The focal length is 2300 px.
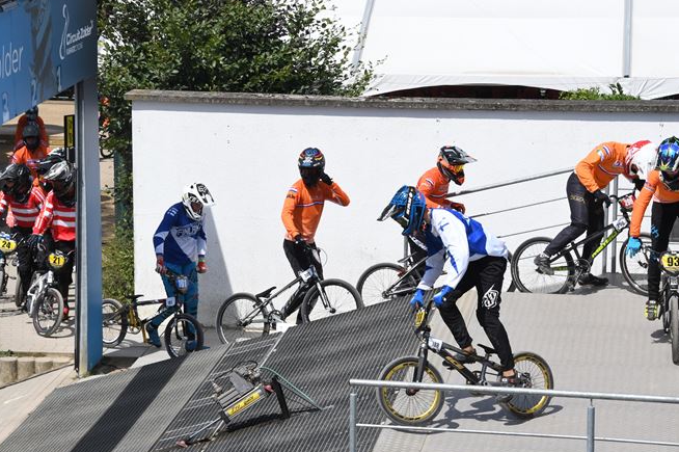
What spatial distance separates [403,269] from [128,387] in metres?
3.27

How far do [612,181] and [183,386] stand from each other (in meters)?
5.39

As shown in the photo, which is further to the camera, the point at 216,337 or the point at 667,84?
the point at 667,84

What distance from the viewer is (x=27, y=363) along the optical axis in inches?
997

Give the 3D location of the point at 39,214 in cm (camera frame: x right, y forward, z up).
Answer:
(-344, 2633, 13)

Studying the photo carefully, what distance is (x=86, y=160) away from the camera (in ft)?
81.7

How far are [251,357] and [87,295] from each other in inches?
113

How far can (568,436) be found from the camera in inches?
567

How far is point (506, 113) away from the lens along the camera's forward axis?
26.4 metres

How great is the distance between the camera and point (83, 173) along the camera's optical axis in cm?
2481

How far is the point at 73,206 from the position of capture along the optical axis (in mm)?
26251

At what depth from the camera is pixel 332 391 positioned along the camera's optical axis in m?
20.3

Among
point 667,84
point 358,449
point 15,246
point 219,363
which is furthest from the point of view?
point 667,84

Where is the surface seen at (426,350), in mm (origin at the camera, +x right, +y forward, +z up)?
(669, 17724, -962)

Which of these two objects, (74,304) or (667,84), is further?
(667,84)

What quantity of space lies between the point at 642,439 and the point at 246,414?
13.2ft

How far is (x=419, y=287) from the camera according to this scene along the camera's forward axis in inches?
716

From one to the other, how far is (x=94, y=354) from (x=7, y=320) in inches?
113

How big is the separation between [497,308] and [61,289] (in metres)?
9.79

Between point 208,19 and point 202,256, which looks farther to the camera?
point 208,19

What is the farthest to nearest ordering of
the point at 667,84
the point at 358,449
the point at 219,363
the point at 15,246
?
1. the point at 667,84
2. the point at 15,246
3. the point at 219,363
4. the point at 358,449

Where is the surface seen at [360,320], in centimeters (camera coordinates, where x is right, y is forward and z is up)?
(21, 2302, -95)

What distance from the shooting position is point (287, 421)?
19420 mm
